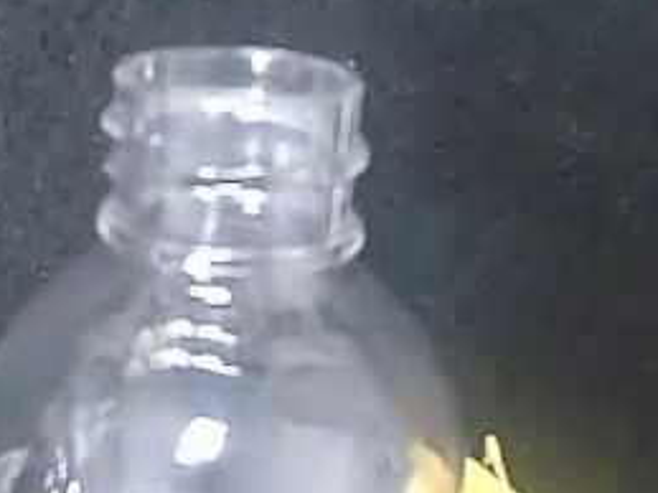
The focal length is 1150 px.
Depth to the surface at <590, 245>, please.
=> Approximately 16.0 centimeters.
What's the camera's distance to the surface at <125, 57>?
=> Approximately 15.0 centimeters.
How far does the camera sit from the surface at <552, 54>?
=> Approximately 15.7 centimeters.
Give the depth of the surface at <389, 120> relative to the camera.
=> Approximately 15.5 centimeters.
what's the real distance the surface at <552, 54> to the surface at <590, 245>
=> Approximately 2.6 centimeters.
